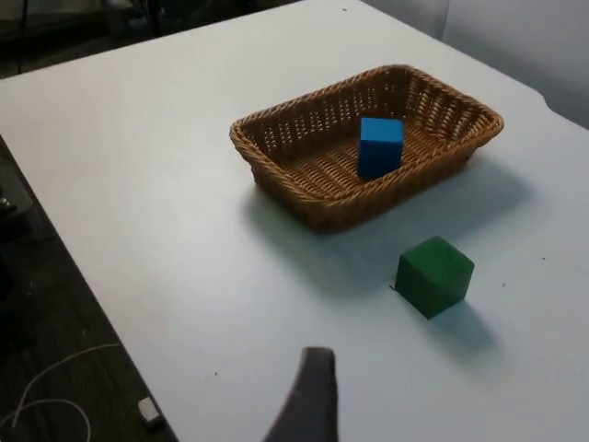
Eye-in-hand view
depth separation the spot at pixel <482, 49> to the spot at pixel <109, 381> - 17.0 inches.
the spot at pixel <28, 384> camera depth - 55.6 inches.
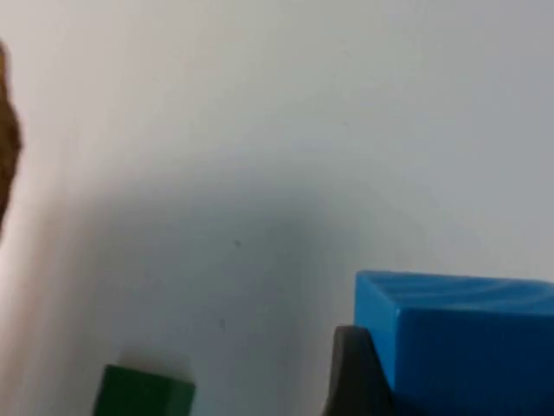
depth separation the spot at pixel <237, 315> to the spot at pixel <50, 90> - 4.4 inches.
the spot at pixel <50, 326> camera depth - 17.0 inches.
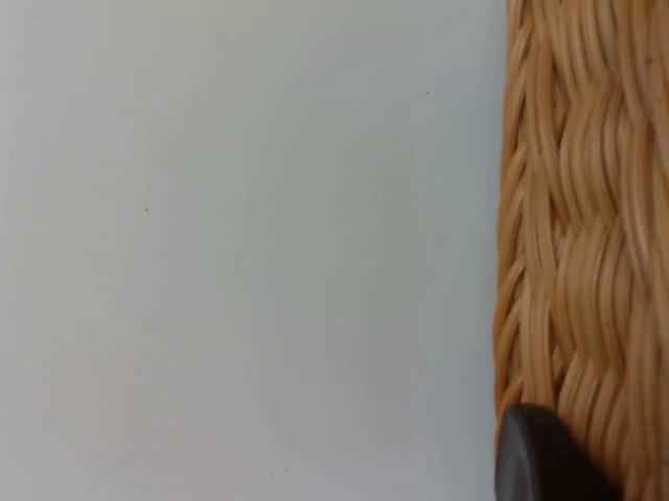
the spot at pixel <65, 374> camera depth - 8.0 inches.
